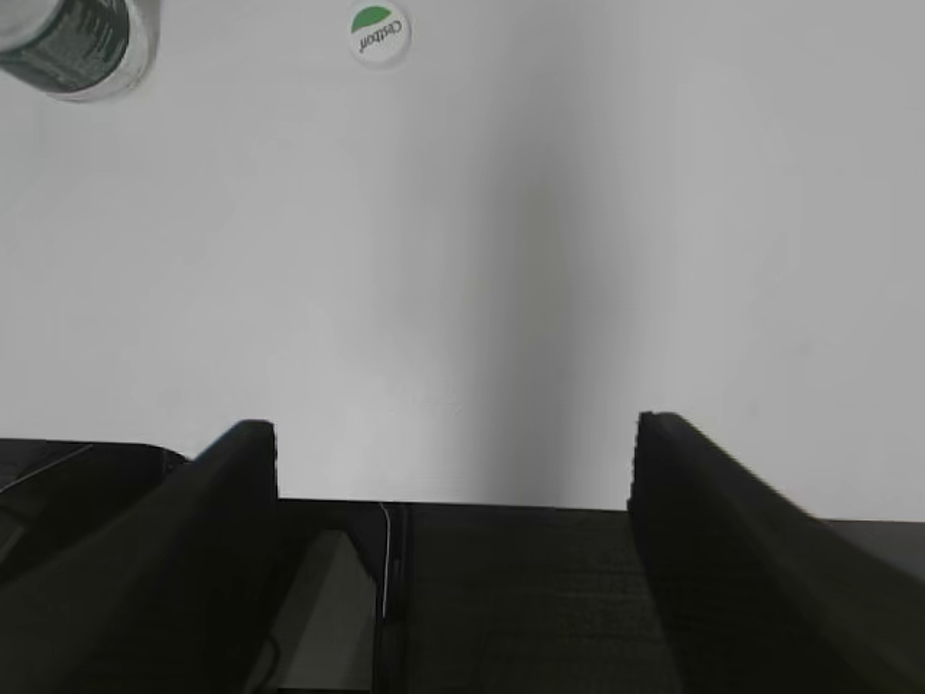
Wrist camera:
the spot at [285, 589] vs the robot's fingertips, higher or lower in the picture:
Lower.
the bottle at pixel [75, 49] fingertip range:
25 cm.
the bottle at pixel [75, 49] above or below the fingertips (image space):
Above.
